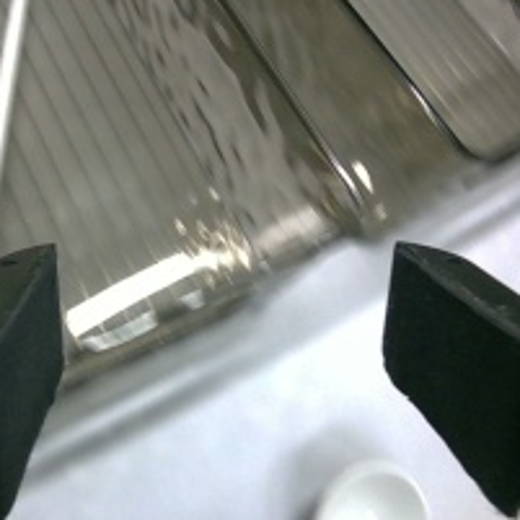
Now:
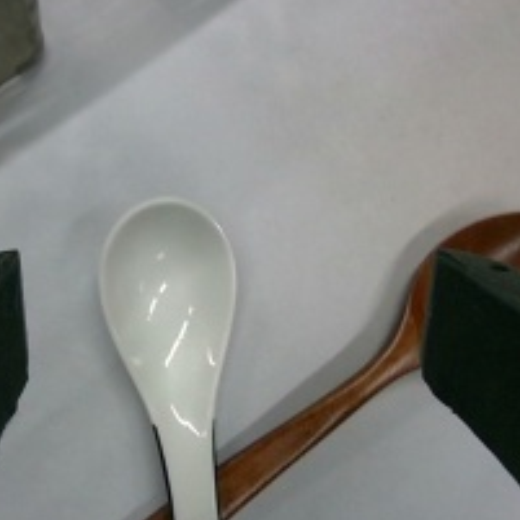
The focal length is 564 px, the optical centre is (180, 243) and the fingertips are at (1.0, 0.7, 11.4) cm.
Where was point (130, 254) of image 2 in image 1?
[343, 511]
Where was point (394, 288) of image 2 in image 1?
out of view
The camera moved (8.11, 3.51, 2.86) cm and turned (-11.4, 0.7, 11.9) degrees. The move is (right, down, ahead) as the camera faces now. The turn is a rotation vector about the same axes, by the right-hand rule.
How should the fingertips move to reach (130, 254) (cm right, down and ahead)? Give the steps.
Match in image 1: (343, 511)
Lens distortion: small
Without the rotation = (343, 511) rotated by (11.4, -0.7, -11.9) degrees = (363, 349)
Parallax in x = 363 - 130 = 233 px
Pixels from centre = 363 - 180 = 183 px
Depth = (focal length * move right - pixels from centre * move ahead) / parallax = (564 * 8.11 - 183 * 2.86) / 233 = (4574.04 - 523.38) / 233 = 4050.66 / 233 = 17.4 cm
Right of the camera = (x - centre x) * depth / focal length = (130 - 180) * 17.4 / 564 = -1.5 cm
Down from the camera = (y - centre y) * depth / focal length = (254 - 243) * 17.4 / 564 = 0.3 cm
From the fingertips = (right, down, depth) - fingertips = (-1.5, 0.3, 17.4) - (1.0, 0.7, 11.4) = (-2.5, -0.4, 6.0) cm
Between the fingers? no
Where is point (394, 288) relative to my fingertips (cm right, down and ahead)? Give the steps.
Match in image 1: out of view, so can't triangulate
Depth by eye: about 19.9 cm
Right of the camera = (x - centre x) * depth / focal length = (394 - 180) * 19.9 / 564 = 7.6 cm
Down from the camera = (y - centre y) * depth / focal length = (288 - 243) * 19.9 / 564 = 1.6 cm
From the fingertips = (right, down, depth) - fingertips = (7.6, 1.6, 19.9) - (1.0, 0.7, 11.4) = (6.6, 0.9, 8.5) cm
Between the fingers? no
